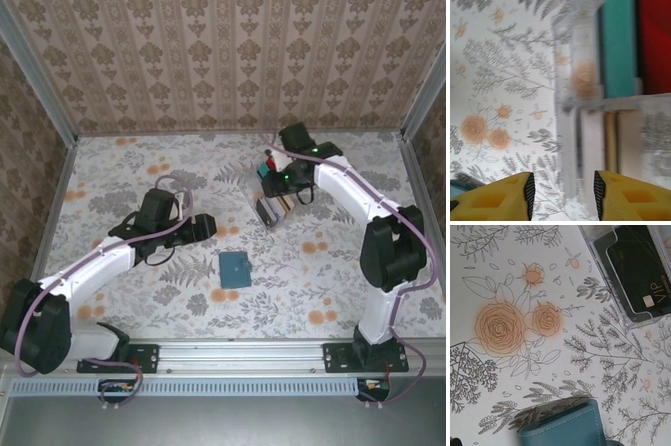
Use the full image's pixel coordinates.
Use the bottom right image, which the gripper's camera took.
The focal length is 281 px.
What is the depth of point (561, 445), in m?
0.21
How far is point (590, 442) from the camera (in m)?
0.23
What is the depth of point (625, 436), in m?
0.28
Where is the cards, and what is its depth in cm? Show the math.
Pixel: (642, 273)
Opposite edges: (619, 227), (656, 317)
Size in pixels = √((656 − 619)² + (317 − 227)²) = 97 px
True size ≈ 9.2 cm
Distance from the camera = focal length × true size ÷ size in pixels = 281 × 9.2 ÷ 97 = 26.7 cm
